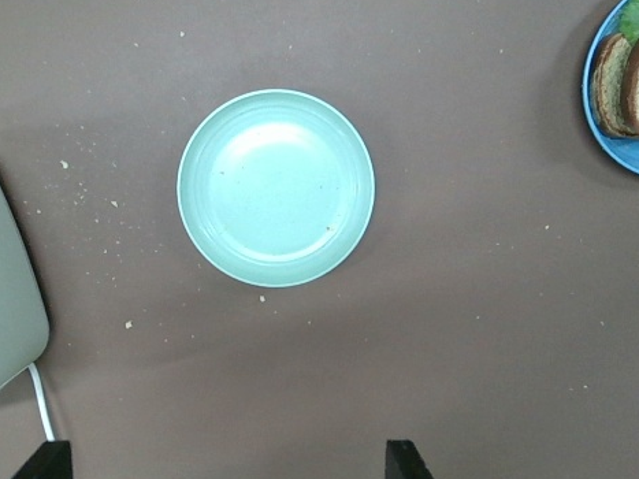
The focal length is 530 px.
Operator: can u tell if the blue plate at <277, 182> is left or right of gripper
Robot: Should be right.
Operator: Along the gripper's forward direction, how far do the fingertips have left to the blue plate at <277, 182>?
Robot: 39.7 cm along the approach axis.
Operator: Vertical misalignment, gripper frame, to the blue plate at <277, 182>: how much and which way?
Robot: 9.8 cm up in the tool frame.
